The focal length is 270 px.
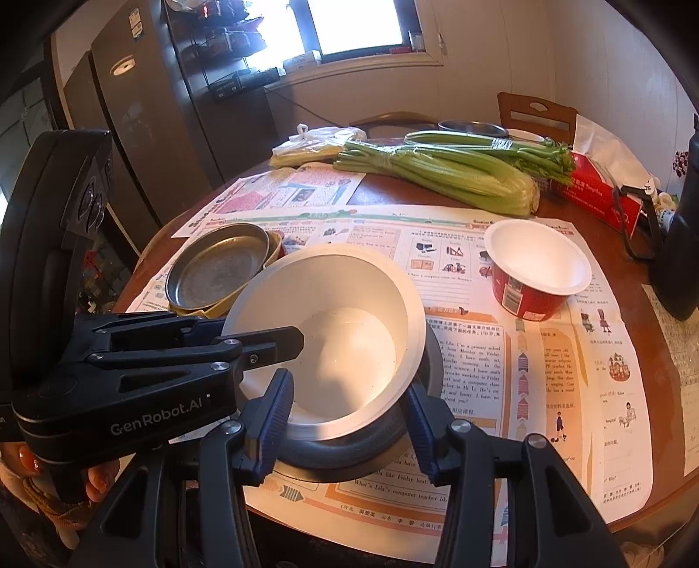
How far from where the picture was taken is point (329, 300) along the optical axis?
17.5 cm

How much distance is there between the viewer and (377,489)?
0.15m

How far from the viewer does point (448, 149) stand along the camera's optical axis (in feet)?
1.13

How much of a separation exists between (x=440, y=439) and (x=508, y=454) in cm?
2.5

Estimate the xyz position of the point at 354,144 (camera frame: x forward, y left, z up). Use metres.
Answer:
(0.475, -0.015, 0.328)

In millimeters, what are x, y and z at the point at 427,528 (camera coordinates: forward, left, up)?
(121, -51, -141)

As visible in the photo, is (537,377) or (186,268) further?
(186,268)

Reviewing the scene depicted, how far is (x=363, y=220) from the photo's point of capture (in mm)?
351

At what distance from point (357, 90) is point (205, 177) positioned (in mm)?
859

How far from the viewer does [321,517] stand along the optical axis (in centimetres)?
13.8

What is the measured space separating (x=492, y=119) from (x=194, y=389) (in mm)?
1518

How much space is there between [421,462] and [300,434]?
52 mm

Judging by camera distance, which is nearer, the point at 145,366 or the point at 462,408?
the point at 145,366

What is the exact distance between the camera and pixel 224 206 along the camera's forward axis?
1.695 ft

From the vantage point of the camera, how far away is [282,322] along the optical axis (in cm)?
16.9

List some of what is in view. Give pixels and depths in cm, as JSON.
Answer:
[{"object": "grey metal bowl", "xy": [350, 450], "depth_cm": 13.0}]

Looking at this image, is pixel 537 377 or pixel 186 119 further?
pixel 186 119

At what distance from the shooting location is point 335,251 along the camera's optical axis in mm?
158
